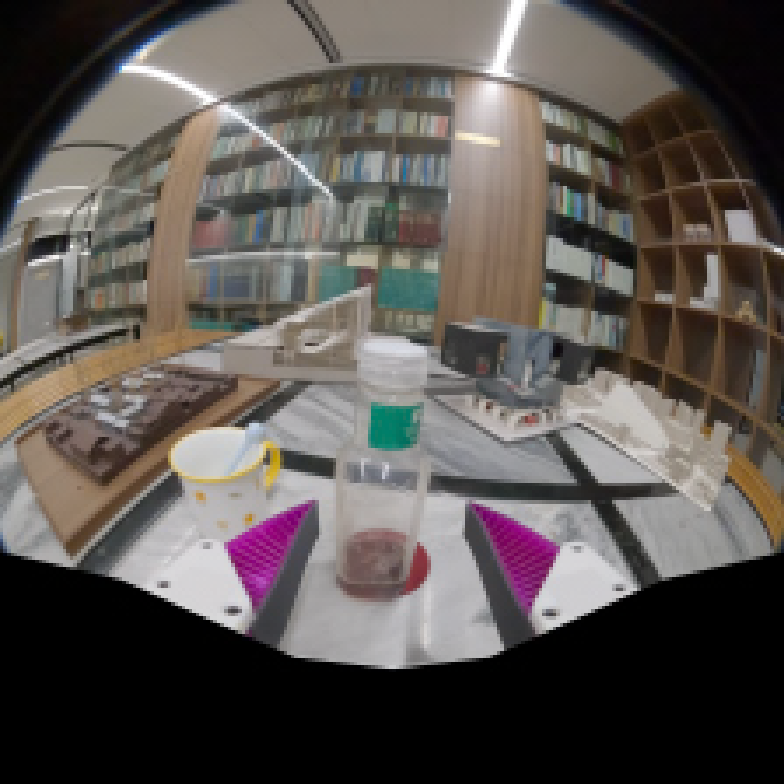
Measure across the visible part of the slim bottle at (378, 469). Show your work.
Actual size ≈ 5.4 cm
Opposite edges: (337, 469), (428, 469)
Size in pixels = 428 - 337 = 91 px
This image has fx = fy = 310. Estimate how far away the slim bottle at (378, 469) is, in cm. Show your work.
Depth = focal length × actual size / size in pixels = 310 × 5.4 / 91 = 18.4 cm
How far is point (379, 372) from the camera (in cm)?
16.5
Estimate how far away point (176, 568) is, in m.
0.069
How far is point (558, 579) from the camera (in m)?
0.074
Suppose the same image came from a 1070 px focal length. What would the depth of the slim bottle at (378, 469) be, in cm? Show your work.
Depth = focal length × actual size / size in pixels = 1070 × 5.4 / 91 = 63.5 cm
